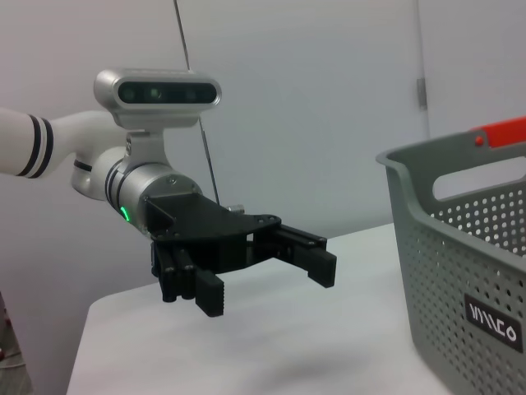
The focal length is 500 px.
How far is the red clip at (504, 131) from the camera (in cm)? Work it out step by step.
Real size ~ 2.5 cm
Opposite edges: (502, 121), (507, 145)
Size in pixels = sqrt((507 - 502)**2 + (145 - 121)**2) = 25 px
Depth = focal length * real size / size in pixels = 500 * 2.5 / 25 = 50.0 cm
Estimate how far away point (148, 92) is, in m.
0.385
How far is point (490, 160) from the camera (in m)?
0.503
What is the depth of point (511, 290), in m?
0.301
